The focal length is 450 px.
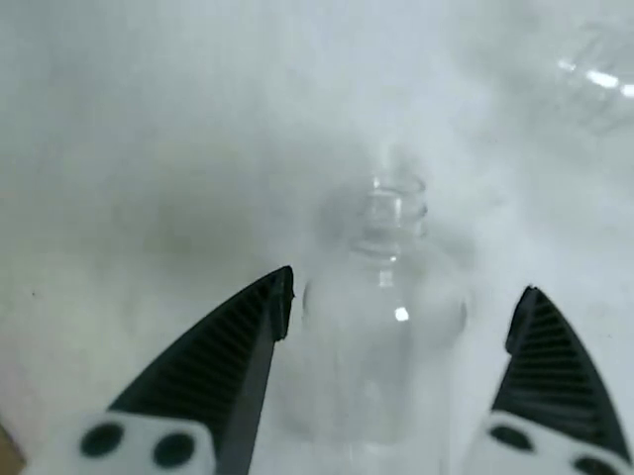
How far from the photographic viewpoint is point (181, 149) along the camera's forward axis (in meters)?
0.12

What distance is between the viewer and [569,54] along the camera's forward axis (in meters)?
0.11

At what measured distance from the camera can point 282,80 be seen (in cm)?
11.7

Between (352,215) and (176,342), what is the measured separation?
59 mm

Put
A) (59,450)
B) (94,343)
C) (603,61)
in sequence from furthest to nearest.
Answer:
1. (94,343)
2. (603,61)
3. (59,450)

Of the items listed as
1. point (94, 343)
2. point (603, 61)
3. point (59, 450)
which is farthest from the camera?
point (94, 343)

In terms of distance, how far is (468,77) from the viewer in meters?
0.12

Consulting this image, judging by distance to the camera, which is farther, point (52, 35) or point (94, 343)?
point (94, 343)

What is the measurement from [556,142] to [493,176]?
0.02 m

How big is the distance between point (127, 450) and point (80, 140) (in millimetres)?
90

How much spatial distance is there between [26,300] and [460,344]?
142 millimetres

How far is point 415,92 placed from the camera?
0.382 feet

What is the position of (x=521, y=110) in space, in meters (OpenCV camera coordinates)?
(0.051, -0.033, 0.117)

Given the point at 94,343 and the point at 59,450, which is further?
the point at 94,343

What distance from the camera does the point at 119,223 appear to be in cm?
13.4

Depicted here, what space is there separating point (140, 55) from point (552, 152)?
11.2cm

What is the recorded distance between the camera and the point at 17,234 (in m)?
0.14

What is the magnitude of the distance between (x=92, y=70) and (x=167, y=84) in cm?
2.0

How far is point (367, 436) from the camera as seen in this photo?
0.16m

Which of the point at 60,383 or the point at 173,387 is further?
the point at 60,383

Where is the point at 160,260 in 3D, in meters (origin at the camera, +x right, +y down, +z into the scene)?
(-0.051, 0.007, 0.138)

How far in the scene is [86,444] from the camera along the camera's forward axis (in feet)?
0.23

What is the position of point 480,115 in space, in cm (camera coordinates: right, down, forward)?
(4.1, -3.2, 11.8)
